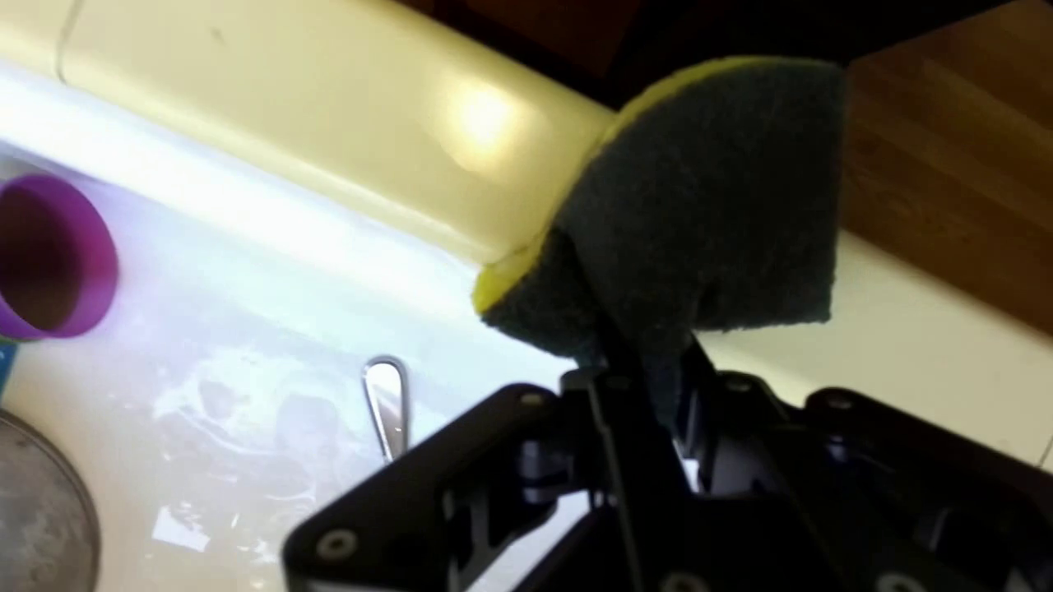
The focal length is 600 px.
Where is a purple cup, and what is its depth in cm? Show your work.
Location: (60, 227)
Endpoints: (59, 178), (59, 336)
Apparent size = 336 - 178 = 158 px
Real size: about 7.5 cm
Distance = focal length * real size / apparent size = 600 * 7.5 / 158 = 28.5 cm
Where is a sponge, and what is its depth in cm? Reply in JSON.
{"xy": [685, 245], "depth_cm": 12.9}
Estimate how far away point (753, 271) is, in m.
0.134
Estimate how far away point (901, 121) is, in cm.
109.7
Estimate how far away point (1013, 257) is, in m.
1.169
